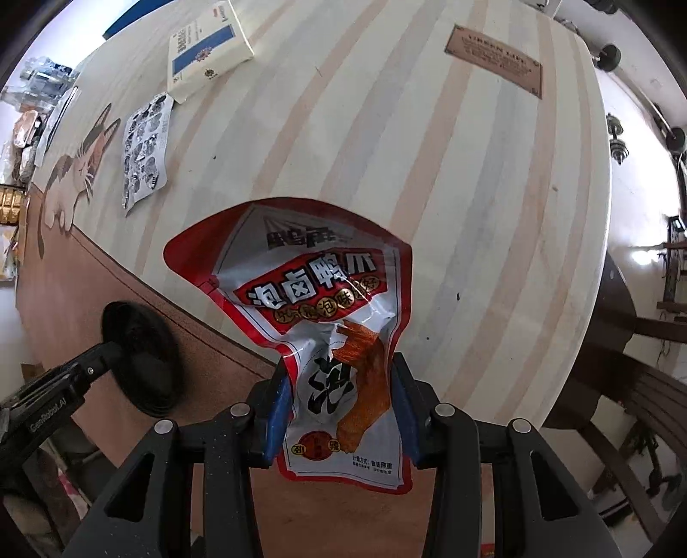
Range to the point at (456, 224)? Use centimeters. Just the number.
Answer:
11.7
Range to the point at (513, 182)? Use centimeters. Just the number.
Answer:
11.0
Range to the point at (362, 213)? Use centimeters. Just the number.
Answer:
12.5
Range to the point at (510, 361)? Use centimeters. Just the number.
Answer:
11.6
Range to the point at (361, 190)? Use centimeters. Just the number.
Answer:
12.4
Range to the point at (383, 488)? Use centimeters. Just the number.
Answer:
8.6
